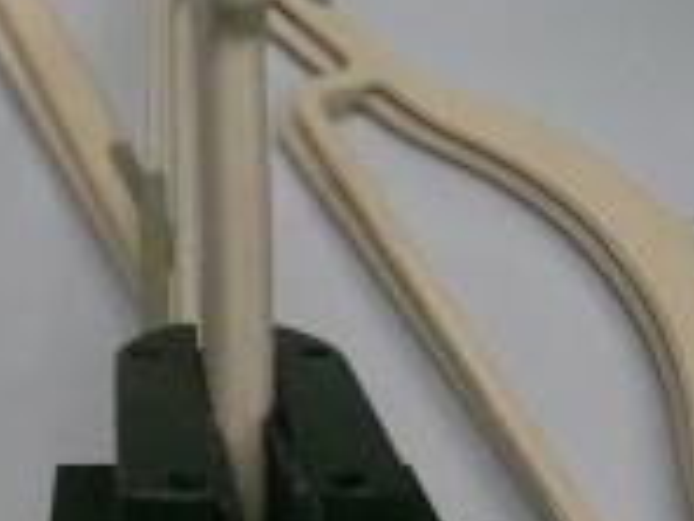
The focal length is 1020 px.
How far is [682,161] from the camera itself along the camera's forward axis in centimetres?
29.8

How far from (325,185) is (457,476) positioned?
0.081 metres

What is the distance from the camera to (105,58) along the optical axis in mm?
277

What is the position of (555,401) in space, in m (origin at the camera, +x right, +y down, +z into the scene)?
(0.046, 0.033, 0.247)

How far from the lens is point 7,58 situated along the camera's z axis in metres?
0.267

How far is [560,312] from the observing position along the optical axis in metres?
0.262

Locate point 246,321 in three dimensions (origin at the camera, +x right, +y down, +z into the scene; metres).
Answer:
(-0.008, 0.005, 0.079)

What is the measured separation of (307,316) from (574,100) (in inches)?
4.19

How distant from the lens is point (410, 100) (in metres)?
0.282

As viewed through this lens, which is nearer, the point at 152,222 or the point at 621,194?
the point at 152,222

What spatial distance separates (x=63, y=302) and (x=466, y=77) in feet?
0.435

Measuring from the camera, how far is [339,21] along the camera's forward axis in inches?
11.75

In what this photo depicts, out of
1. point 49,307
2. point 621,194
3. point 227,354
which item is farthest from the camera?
point 621,194

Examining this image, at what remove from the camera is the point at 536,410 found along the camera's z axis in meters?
0.245

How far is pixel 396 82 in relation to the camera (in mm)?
286

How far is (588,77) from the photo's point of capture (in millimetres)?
309

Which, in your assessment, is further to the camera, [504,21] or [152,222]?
[504,21]

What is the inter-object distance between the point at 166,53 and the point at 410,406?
0.375 ft

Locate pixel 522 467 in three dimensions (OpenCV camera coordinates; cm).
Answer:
(3.7, 4.6, 23.4)

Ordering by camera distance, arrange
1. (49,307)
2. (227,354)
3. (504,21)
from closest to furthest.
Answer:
1. (227,354)
2. (49,307)
3. (504,21)

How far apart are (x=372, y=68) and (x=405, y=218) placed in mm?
47

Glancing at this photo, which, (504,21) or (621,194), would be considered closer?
(621,194)

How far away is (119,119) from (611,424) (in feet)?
0.463
